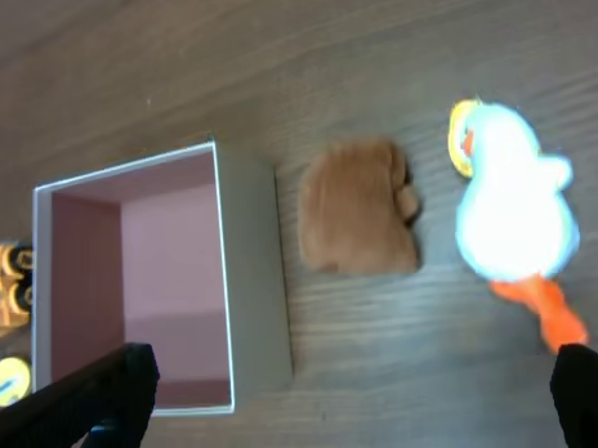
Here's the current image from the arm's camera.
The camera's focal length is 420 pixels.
Input: Can you estimate how wide the container actually is?
Output: approximately 20.8 centimeters
Input: Which is more close to camera, the duck or the container?
Output: the duck
